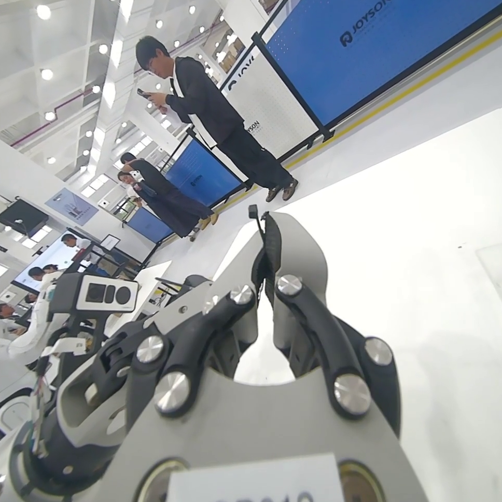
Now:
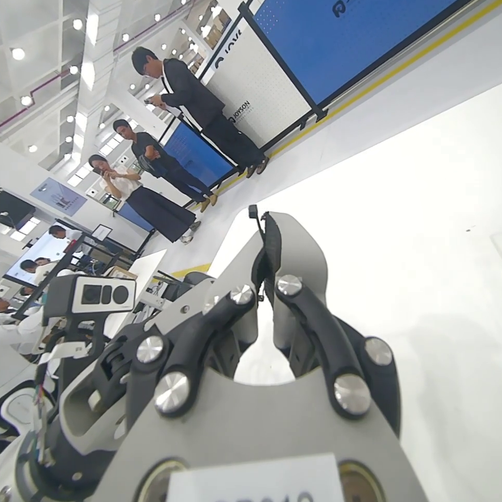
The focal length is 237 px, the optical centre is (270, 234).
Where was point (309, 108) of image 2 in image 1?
[316, 129]
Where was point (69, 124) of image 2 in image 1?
[88, 139]
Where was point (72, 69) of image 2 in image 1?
[95, 88]
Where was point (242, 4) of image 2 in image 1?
[255, 33]
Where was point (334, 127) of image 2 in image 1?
[339, 147]
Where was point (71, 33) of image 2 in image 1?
[96, 56]
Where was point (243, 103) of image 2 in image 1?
[253, 123]
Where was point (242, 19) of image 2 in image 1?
[255, 47]
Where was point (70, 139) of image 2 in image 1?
[87, 153]
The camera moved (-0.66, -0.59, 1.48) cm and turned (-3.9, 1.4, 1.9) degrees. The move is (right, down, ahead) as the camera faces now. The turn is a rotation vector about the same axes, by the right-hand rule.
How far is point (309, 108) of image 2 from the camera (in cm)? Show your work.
Same point in image 1: (316, 129)
Lens distortion: small
With the camera's turn undone = (316, 129) rotated by (3.9, -1.4, -1.9) degrees = (308, 108)
Disparity in x = 308 - 309 = -1 px, too small to triangulate
Depth by eye ~ 235.9 cm
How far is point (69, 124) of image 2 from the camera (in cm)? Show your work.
Same point in image 1: (88, 139)
Lens distortion: too large to triangulate
Depth by eye ~ 466.8 cm
